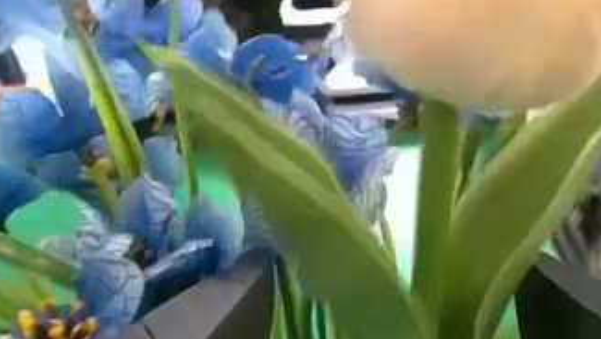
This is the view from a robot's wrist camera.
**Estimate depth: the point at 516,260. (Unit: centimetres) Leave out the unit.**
9.5

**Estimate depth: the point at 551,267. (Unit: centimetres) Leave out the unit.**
9.4

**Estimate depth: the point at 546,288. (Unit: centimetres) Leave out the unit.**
9.0

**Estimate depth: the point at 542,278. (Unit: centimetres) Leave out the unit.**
9.2

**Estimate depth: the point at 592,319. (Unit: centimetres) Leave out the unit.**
7.7

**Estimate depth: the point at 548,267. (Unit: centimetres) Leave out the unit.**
9.4

